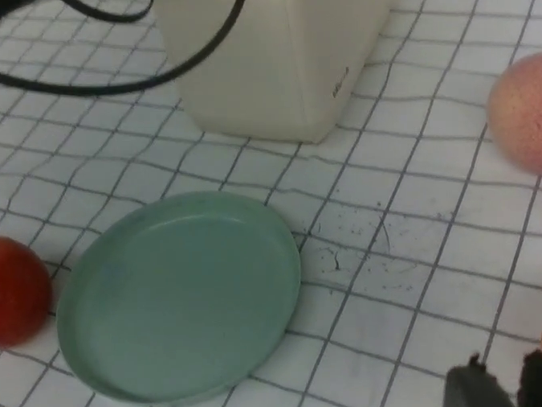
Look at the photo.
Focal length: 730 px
pixel (46, 147) distance from lens: 71.2 cm
distance from camera to pixel (210, 288): 53.7 cm
estimated depth of pixel (6, 183): 68.8 cm
pixel (261, 305) camera range: 51.7 cm
pixel (89, 147) observed depth: 69.5 cm
pixel (208, 319) camera distance: 51.7 cm
